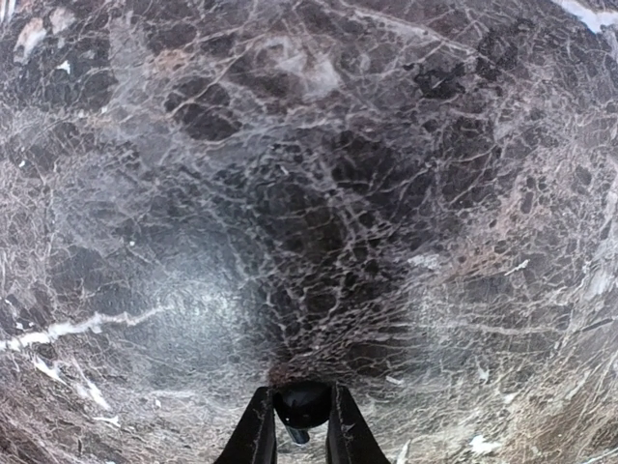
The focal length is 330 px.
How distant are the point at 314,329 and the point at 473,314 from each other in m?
0.047

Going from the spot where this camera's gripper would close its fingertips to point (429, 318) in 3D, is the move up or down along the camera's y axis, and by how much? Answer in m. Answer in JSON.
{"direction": "up", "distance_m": 0.028}

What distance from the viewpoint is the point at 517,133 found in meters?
0.069

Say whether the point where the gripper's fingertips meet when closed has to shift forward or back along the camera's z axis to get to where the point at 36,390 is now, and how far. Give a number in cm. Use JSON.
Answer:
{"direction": "forward", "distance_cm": 2.1}

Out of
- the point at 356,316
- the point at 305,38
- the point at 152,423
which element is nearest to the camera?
the point at 305,38

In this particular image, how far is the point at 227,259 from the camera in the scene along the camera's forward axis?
3.32 inches

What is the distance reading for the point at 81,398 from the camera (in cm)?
11.0

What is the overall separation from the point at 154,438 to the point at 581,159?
0.604 feet

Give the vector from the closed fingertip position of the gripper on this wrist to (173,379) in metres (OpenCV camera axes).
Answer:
(-0.043, -0.002, 0.006)

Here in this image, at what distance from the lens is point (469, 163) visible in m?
0.073

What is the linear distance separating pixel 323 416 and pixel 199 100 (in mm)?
84

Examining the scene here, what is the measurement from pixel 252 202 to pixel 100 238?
0.159ft

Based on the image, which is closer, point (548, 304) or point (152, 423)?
point (548, 304)

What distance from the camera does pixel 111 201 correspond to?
0.082 m

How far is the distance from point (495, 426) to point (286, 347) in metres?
0.093

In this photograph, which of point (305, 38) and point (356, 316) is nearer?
point (305, 38)

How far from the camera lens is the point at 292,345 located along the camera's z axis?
9.1 centimetres

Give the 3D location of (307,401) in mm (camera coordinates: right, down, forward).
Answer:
(2, 46, 83)

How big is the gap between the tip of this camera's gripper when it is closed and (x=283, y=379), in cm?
0.9

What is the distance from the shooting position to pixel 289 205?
0.079 meters

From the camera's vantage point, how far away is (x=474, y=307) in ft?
0.276

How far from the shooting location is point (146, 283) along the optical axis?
0.089 m

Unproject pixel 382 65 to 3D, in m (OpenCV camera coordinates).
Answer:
(0.019, -0.038, 0.067)

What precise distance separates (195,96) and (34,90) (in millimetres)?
58

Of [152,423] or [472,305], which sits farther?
[152,423]

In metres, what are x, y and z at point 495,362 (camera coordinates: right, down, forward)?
(0.064, 0.042, 0.090)

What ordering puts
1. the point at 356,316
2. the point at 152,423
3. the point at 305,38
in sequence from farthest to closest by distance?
1. the point at 152,423
2. the point at 356,316
3. the point at 305,38
